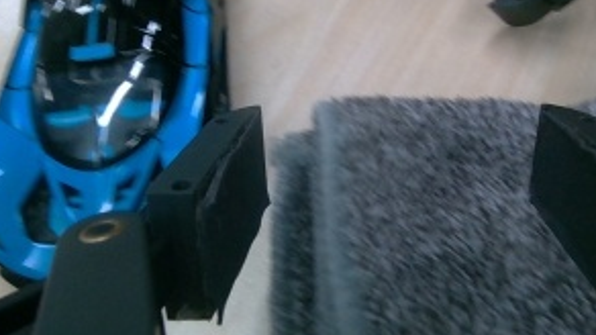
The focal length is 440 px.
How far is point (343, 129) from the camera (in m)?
0.143
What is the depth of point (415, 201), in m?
0.135
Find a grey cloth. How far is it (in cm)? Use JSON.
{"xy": [425, 266], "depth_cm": 12.5}
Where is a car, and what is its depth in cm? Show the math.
Location: (115, 90)
Endpoints: (10, 63), (226, 106)
Span in the image = sqrt((226 - 10)^2 + (106 - 63)^2) = 220 px
True span: about 6.9 cm
Depth = focal length * true span / span in the image = 440 * 6.9 / 220 = 13.8 cm
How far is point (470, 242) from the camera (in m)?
0.129
